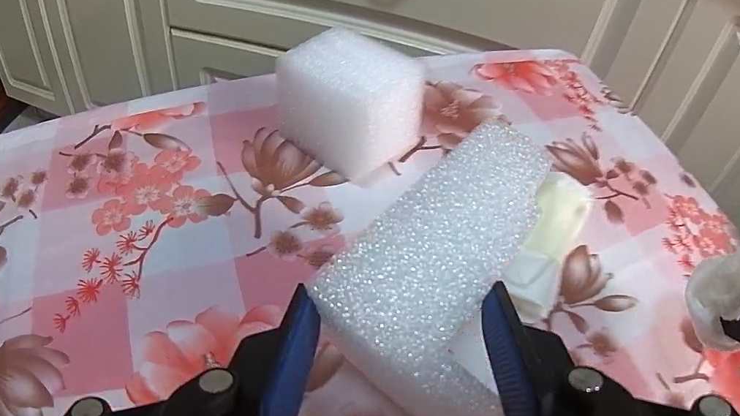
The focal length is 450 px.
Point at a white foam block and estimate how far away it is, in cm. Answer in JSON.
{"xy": [349, 94], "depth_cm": 21.5}
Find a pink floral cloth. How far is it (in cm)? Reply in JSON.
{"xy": [104, 253], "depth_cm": 19.4}
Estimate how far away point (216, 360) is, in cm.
17.2
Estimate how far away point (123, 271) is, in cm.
18.9
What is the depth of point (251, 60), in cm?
67.3
